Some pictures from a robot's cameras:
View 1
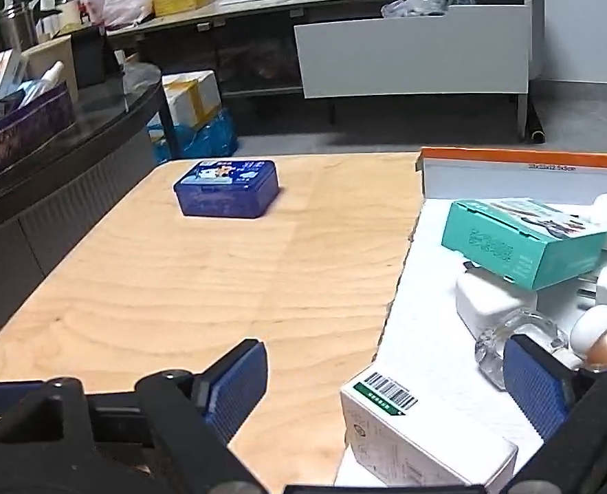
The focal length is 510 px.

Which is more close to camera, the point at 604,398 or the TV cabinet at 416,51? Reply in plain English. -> The point at 604,398, it seems.
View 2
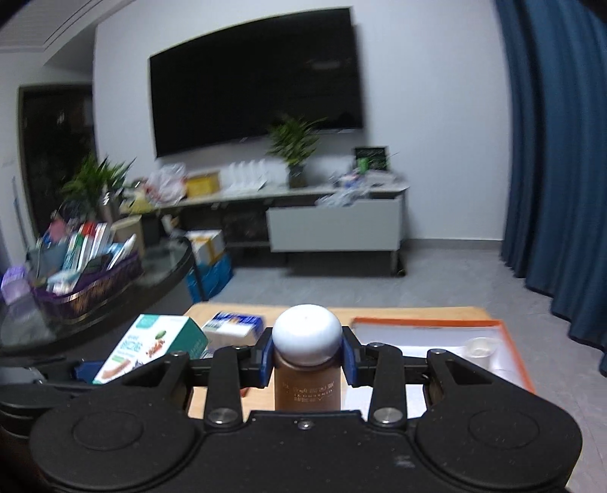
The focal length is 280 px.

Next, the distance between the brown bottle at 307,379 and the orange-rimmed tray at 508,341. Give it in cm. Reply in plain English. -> Roughly 34.3 cm in a straight line.
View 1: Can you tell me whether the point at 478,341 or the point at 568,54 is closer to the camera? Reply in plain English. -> I'd say the point at 478,341.
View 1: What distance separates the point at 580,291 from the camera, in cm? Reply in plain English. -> Its depth is about 28.7 cm.
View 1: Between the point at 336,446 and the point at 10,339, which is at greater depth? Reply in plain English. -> the point at 10,339
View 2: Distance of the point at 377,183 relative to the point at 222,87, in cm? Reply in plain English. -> 108.9 cm or so.
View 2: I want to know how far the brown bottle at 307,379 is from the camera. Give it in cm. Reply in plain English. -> Roughly 11.3 cm from the viewpoint.
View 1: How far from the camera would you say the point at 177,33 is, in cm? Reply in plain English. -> It's roughly 147.1 cm from the lens.
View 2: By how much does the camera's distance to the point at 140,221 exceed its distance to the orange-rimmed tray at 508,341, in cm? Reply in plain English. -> Roughly 35.3 cm.
